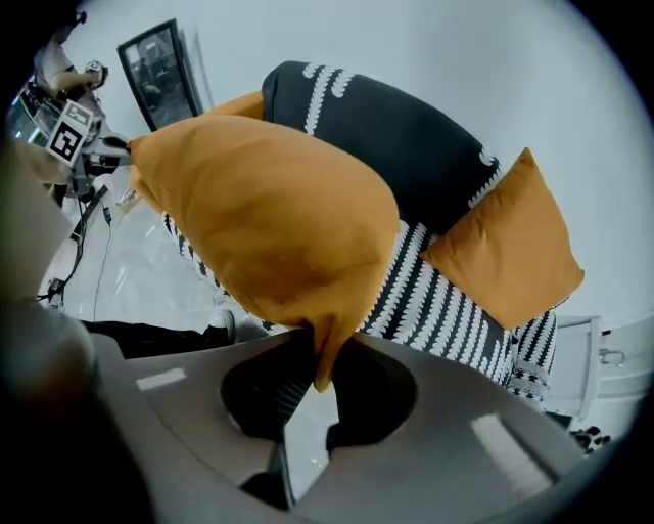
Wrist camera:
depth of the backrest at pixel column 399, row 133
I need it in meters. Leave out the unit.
0.341
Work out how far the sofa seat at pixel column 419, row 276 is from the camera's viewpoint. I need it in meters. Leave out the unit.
0.396
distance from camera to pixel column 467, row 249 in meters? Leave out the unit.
0.301
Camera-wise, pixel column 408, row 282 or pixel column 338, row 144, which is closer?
pixel column 408, row 282
